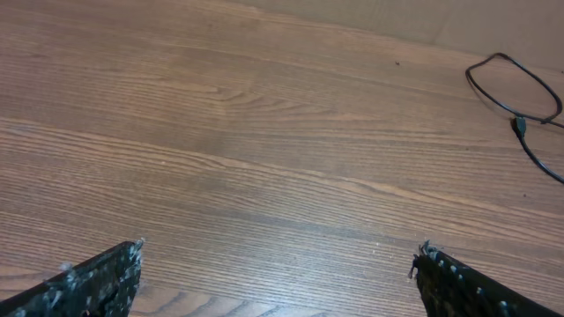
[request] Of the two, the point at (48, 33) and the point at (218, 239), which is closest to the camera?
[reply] The point at (218, 239).
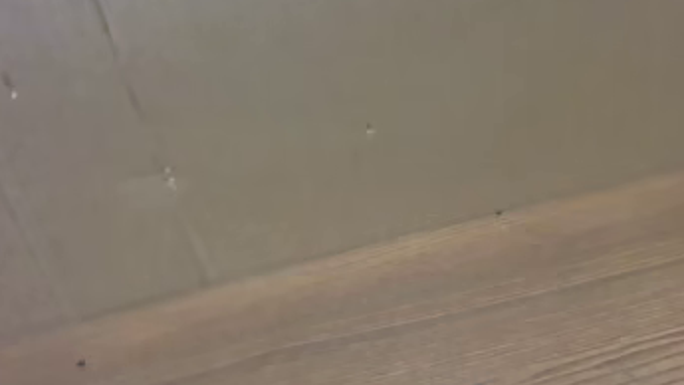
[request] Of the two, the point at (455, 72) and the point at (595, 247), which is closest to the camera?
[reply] The point at (595, 247).
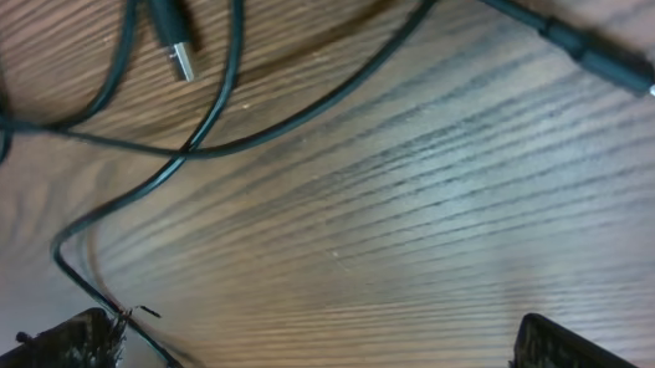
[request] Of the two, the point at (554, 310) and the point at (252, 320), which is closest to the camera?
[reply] The point at (554, 310).
